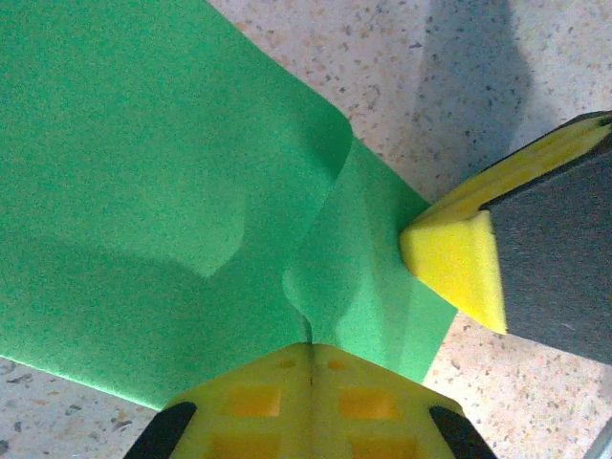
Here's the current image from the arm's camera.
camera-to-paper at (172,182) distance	9.4cm
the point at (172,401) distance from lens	6.5cm
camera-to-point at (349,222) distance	11.7cm
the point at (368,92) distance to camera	11.8cm
